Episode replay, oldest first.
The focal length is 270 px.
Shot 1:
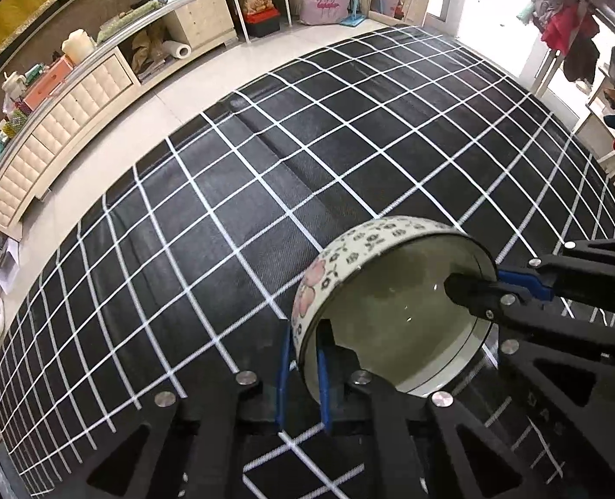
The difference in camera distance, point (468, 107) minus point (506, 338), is 159 millimetres.
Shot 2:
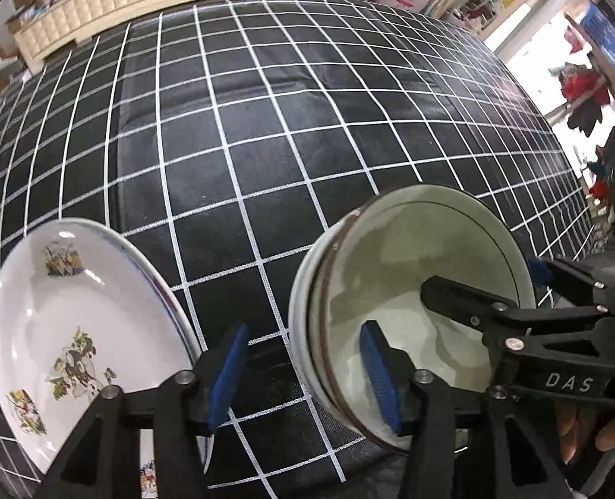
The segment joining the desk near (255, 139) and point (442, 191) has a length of 142 millimetres.
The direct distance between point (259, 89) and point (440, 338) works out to 238 millimetres.
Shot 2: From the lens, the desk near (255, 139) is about 186 millimetres away.
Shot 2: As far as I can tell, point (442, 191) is 102 millimetres from the camera.
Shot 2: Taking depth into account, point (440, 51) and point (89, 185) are 504 millimetres apart.
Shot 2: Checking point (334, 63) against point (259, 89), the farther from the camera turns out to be point (334, 63).
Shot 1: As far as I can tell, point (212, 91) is 927 millimetres from the camera.
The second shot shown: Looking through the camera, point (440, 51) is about 304 millimetres away.
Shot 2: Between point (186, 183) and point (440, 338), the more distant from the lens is point (186, 183).
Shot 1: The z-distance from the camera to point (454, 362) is 129 millimetres.
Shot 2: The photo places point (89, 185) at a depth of 150 millimetres.
